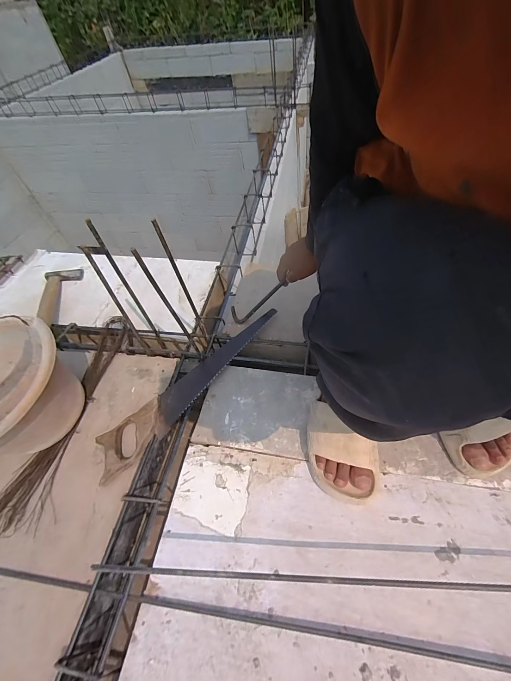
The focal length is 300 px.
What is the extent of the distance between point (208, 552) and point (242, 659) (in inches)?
5.00

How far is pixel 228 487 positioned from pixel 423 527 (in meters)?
0.32

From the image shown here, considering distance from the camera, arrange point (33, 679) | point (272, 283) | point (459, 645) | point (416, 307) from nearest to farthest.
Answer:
point (416, 307) → point (459, 645) → point (33, 679) → point (272, 283)

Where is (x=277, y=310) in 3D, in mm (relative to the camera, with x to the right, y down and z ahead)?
(59, -75, 736)

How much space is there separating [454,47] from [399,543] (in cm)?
57.1

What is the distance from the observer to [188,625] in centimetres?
43.5

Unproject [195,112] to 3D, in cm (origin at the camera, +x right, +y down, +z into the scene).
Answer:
(-41.7, -164.5, 216.2)

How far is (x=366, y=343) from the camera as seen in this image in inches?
8.08

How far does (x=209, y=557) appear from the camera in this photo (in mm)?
478

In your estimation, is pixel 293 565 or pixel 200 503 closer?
pixel 293 565

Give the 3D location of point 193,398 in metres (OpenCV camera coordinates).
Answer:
(-0.117, 0.112, 0.615)

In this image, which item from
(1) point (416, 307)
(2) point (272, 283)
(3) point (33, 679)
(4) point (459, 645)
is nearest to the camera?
(1) point (416, 307)

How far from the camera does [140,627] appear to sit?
1.448 feet

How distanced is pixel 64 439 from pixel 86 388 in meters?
0.11

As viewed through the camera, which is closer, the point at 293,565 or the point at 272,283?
the point at 293,565

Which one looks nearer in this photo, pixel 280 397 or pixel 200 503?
pixel 200 503

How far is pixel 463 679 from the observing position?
0.37m

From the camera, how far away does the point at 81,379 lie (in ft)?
2.26

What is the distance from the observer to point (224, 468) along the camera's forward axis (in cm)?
55.5

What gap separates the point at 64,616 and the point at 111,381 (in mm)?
383

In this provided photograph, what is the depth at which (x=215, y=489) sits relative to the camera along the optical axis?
0.54m

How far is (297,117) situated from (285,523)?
7.774ft

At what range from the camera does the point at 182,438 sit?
695 mm
